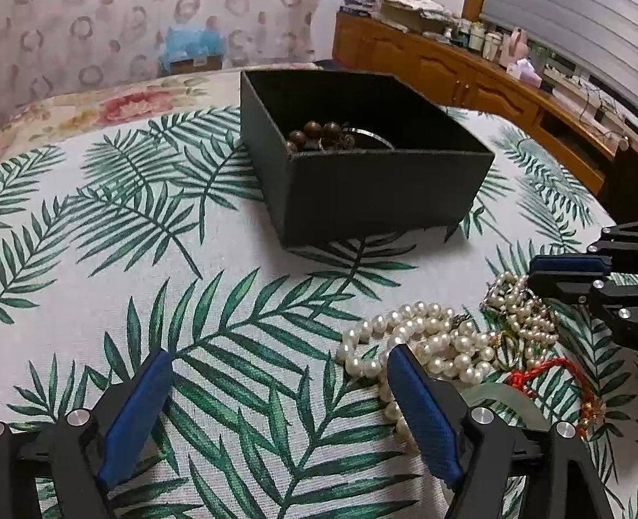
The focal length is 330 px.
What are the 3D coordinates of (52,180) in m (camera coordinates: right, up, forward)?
(-0.202, 0.063, 0.182)

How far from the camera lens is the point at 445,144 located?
0.204 m

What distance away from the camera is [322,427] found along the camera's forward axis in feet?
0.370

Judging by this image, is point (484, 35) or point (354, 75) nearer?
point (354, 75)

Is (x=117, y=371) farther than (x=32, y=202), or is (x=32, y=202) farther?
(x=32, y=202)

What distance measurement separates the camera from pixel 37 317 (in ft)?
0.377

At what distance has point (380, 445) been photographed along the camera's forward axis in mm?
111

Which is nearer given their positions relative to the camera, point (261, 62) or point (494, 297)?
point (494, 297)

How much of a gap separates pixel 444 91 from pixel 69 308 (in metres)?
1.662

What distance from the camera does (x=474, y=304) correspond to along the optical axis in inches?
6.48

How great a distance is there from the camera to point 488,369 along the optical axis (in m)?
0.134

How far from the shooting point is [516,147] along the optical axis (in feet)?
1.109

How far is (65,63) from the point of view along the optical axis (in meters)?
1.173

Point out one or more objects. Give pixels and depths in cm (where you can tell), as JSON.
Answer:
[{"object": "brown wooden bead bracelet", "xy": [321, 135]}, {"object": "leaf-print cloth", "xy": [228, 285], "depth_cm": 14.9}, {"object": "thin silvery ring", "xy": [368, 135]}, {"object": "black square open-topped box", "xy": [379, 192], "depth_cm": 15.8}]

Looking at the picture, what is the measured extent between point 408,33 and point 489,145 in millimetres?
1542

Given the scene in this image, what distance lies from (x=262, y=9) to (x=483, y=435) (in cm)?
219.2

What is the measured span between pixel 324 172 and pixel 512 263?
0.481 feet

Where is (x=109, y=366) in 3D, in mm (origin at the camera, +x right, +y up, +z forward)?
(-87, -45, 111)
